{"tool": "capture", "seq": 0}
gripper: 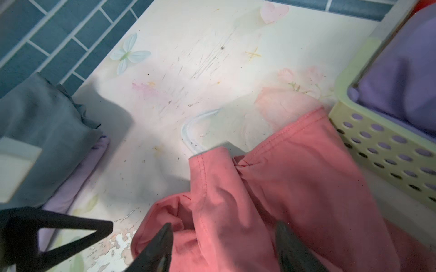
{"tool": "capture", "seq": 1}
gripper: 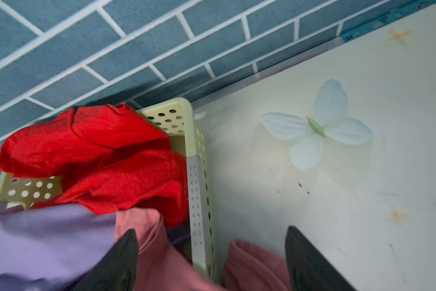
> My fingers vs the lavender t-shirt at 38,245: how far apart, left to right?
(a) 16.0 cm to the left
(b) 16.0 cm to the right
a
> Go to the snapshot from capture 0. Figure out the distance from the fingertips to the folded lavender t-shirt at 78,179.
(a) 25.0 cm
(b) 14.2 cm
a
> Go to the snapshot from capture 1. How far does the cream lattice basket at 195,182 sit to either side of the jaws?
0.7 cm to the left
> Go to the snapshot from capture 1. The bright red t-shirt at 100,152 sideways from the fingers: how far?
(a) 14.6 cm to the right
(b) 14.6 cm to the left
b
